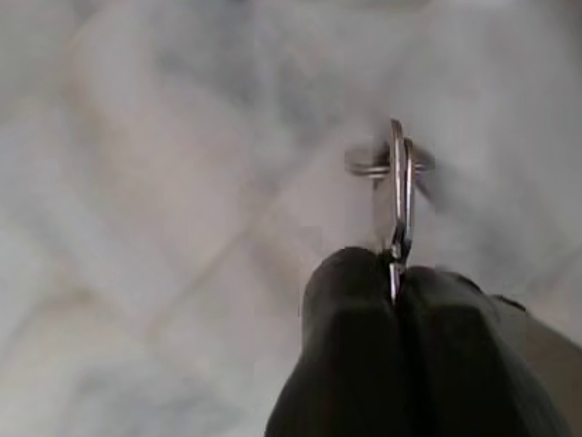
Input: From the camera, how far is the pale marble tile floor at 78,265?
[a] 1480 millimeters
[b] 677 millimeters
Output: b
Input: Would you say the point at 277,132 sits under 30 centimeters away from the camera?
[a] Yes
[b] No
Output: b
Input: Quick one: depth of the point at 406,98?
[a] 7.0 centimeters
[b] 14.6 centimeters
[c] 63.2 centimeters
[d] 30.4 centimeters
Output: c
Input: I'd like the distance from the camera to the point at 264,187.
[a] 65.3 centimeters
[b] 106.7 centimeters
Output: a
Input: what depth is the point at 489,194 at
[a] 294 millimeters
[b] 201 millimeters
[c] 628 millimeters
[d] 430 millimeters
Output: c
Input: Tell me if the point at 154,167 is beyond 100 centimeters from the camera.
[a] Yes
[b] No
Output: b
